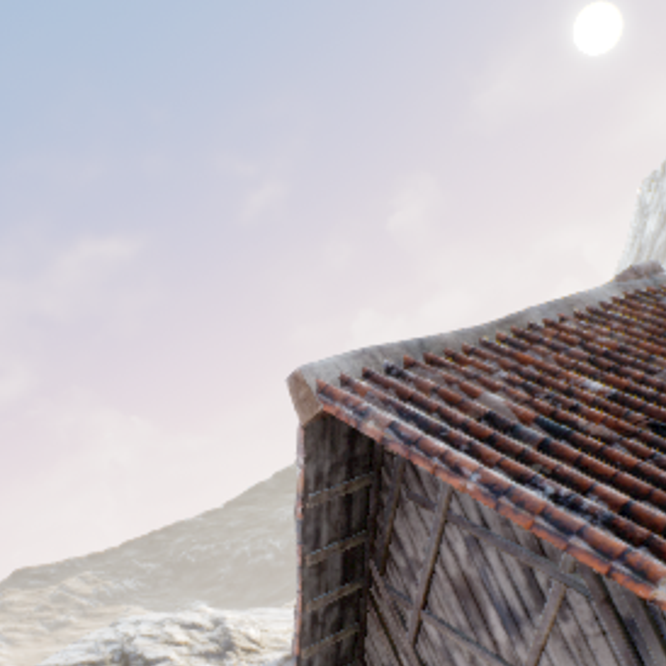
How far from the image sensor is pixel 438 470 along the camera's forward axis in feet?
13.4

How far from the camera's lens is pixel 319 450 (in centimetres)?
518

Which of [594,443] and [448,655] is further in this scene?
[448,655]

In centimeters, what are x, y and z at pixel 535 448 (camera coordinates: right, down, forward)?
(112, 67, 427)

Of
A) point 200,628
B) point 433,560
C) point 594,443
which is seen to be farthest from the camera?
point 200,628

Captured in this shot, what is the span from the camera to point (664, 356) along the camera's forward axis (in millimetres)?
5663

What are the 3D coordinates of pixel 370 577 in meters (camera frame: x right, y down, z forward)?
(0.29, 1.95, 5.88)

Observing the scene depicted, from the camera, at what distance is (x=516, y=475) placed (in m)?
3.94

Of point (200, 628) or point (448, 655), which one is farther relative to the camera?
point (200, 628)

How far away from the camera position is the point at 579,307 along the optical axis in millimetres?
6555

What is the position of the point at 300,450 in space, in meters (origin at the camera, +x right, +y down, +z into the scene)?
(-0.22, 0.82, 5.12)

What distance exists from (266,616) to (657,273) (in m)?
35.1

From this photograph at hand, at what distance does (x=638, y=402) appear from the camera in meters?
4.84

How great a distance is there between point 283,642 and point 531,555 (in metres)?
28.7

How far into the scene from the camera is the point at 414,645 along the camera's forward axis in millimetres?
5578

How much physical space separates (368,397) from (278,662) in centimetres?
2061

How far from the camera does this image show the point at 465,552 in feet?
16.4

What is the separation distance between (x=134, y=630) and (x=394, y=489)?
3187cm

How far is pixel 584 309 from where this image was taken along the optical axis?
656cm

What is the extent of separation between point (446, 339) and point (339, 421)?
104 cm

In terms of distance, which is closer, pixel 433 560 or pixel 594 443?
pixel 594 443

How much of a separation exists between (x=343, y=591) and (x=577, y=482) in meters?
2.56

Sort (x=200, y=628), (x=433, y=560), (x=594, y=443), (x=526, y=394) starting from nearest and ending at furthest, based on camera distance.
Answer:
(x=594, y=443)
(x=526, y=394)
(x=433, y=560)
(x=200, y=628)
